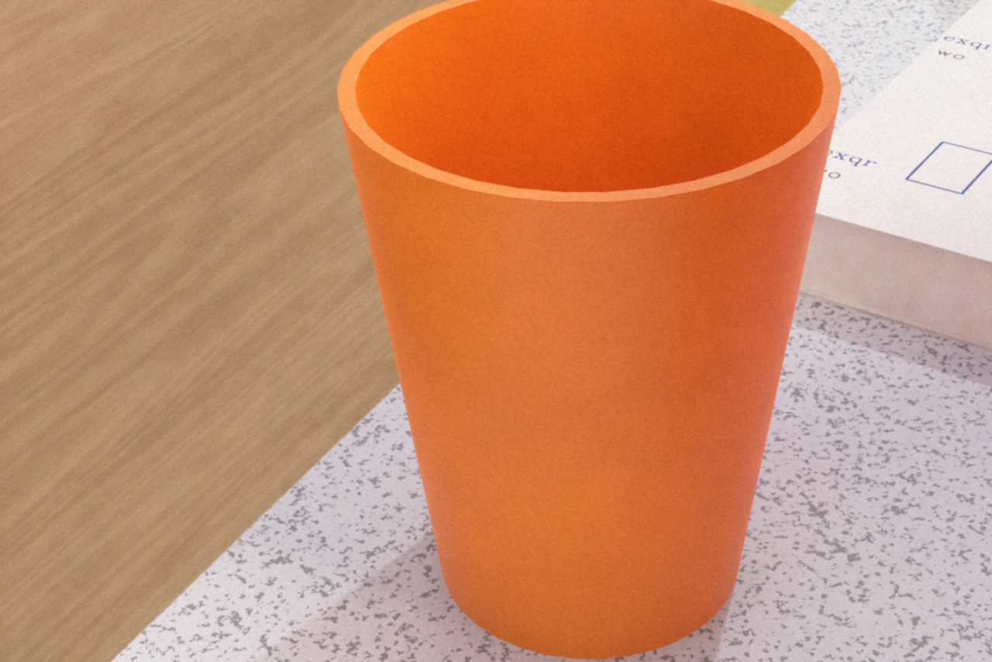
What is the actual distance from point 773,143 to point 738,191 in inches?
2.16

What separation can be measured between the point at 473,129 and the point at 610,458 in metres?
0.076

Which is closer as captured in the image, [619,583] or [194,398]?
[619,583]

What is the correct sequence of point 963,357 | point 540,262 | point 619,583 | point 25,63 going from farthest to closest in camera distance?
point 25,63 → point 963,357 → point 619,583 → point 540,262

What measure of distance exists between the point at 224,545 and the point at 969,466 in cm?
47.0

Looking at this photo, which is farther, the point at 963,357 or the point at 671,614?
the point at 963,357

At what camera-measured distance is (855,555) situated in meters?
0.376

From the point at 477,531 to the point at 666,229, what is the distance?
8.0 centimetres

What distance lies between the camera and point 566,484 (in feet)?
1.062

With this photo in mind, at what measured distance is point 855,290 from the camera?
1.478 feet

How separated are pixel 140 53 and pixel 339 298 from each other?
0.197 m

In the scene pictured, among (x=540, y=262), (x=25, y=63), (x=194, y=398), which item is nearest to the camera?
(x=540, y=262)

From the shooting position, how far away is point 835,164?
0.464m

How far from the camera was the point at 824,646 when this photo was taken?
1.162 feet

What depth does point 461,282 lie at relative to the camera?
0.303 m

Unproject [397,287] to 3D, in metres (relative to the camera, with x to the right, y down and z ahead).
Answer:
(-0.017, -0.007, 0.318)

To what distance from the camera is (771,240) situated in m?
0.304

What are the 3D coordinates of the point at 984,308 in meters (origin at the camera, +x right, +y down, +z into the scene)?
(0.113, -0.005, 0.433)

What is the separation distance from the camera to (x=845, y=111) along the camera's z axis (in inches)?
21.24

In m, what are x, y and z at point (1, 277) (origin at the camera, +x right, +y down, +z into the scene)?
(-0.169, -0.018, 0.640)

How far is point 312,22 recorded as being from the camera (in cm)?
76.8

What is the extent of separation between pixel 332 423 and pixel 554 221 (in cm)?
58.8

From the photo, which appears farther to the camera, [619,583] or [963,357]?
[963,357]
